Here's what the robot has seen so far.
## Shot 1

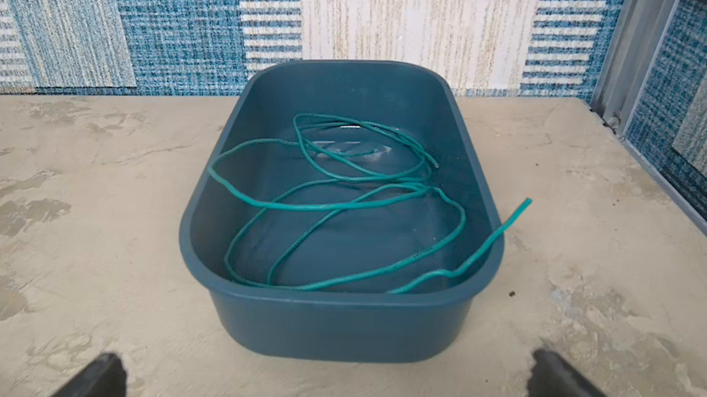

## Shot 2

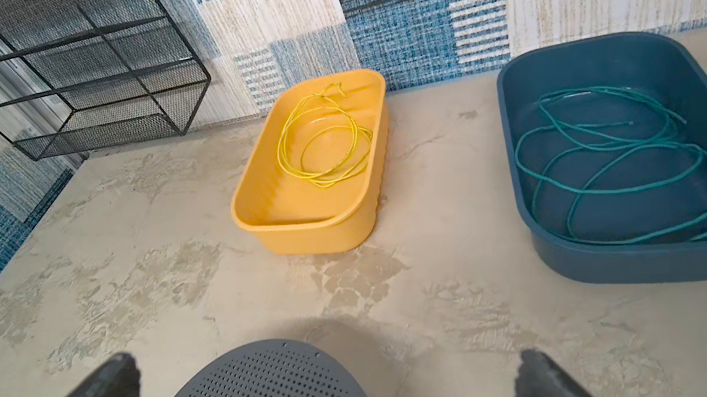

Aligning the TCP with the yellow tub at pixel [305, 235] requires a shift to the left.
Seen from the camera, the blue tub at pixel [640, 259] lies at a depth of 29 cm.
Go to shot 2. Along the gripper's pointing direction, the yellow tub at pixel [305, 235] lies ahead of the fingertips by 28 cm.
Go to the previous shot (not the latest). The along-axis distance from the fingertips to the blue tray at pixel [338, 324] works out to 7 cm.
